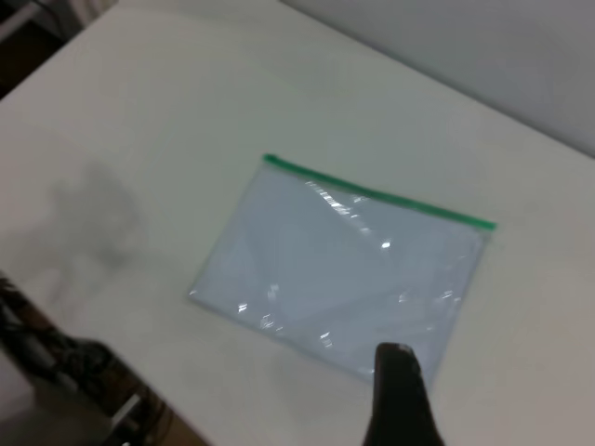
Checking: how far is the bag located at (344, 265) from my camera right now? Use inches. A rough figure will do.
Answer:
28
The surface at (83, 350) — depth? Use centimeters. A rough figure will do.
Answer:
149
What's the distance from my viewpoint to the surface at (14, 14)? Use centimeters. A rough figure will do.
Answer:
142
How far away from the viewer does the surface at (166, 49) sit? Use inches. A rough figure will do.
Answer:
36
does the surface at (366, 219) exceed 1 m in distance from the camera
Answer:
no
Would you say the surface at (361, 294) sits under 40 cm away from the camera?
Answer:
no
